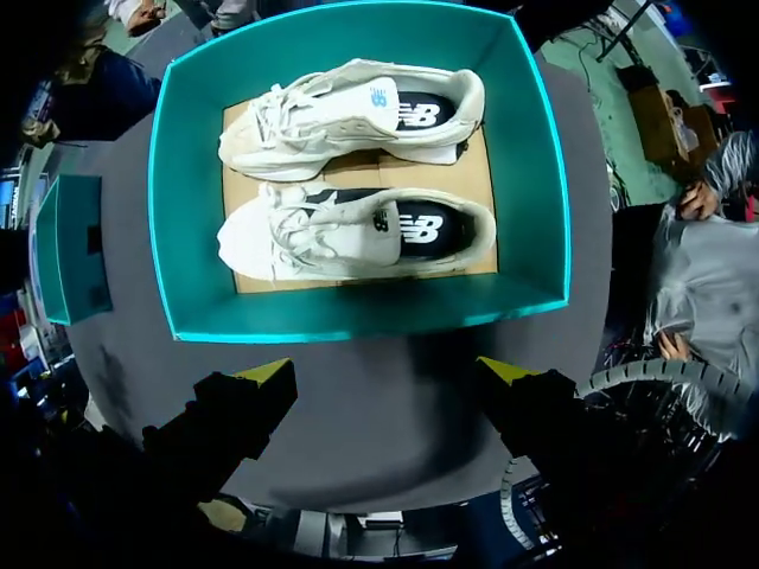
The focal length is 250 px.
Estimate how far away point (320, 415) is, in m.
0.351
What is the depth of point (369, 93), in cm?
20.5
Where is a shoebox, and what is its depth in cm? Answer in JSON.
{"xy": [211, 305], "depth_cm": 23.9}
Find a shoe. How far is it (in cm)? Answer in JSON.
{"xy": [306, 231], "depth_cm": 20.9}
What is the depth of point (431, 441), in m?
0.373
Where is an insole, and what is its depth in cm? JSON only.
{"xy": [422, 109], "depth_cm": 22.8}
